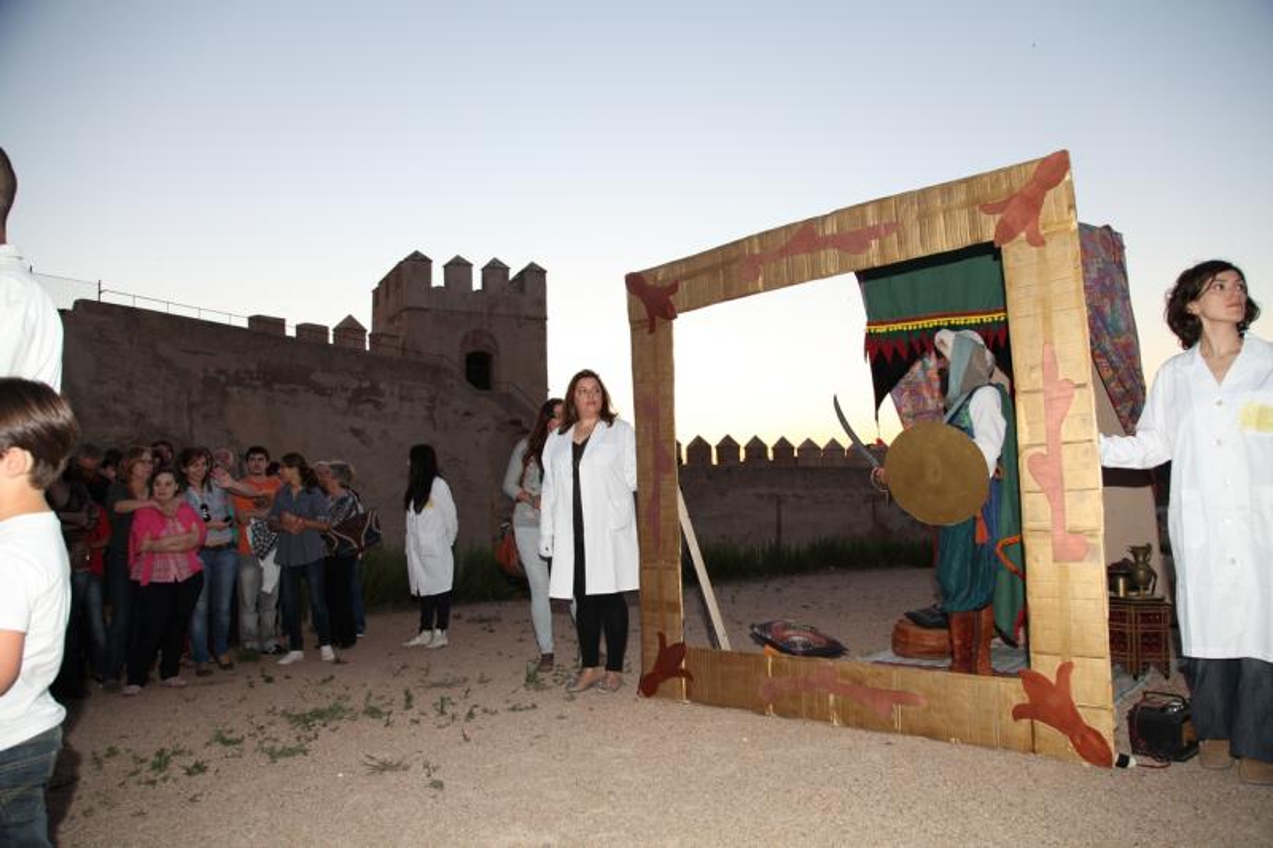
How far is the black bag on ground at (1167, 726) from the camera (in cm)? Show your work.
Edges: (1163, 691), (1163, 762)
Actual span ≈ 29.3 cm
Span in pixels = 762 - 691 = 71 px
Focal length ≈ 900 px
Depth = focal length · actual span / span in pixels = 900 · 29.3 / 71 = 371.4 cm
